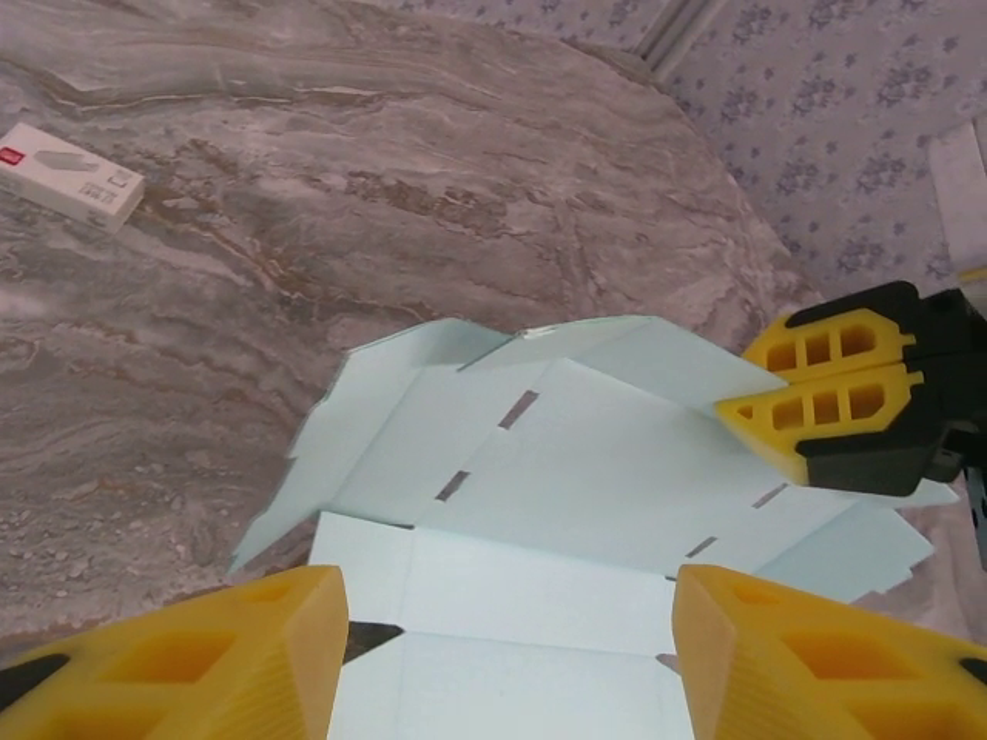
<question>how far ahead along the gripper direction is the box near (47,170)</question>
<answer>About 8.3 inches.</answer>
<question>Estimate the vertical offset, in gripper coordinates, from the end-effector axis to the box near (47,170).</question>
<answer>Up by 1.5 inches.</answer>
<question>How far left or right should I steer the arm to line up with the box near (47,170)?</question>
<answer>Left by 8.2 inches.</answer>
